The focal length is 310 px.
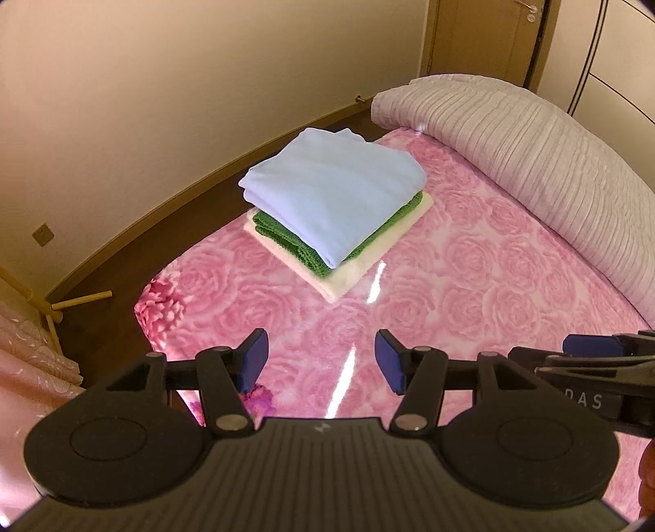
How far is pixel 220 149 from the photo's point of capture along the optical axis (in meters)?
1.387

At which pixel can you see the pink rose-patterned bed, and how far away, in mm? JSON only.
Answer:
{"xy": [470, 262], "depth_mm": 535}

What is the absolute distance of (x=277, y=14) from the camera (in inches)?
41.16

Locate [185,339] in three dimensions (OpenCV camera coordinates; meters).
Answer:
(-0.221, 0.124, 0.454)

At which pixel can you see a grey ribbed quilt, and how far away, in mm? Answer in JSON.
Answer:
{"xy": [532, 135], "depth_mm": 602}

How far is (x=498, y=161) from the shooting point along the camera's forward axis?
642 millimetres

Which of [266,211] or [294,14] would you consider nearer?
[266,211]

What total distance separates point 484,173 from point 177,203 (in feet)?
4.350

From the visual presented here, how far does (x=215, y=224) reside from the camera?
1.341 metres

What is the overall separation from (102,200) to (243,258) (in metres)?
0.992

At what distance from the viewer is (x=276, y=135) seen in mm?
1580

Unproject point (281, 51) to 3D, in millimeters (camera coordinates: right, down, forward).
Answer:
(-192, -1025, 1223)

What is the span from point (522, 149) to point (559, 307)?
39.1 centimetres

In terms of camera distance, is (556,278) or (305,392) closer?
(305,392)

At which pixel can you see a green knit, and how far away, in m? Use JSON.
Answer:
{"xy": [286, 241], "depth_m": 0.493}

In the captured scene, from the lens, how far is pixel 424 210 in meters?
0.591

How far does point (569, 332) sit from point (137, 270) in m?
1.511

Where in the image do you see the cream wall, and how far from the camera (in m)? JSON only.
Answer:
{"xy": [123, 102], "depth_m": 0.866}

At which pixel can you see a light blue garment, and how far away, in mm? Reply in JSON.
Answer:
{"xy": [331, 192], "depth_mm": 479}

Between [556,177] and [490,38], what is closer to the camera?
[556,177]

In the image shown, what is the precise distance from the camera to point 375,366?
42.0 centimetres

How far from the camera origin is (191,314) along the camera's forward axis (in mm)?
475
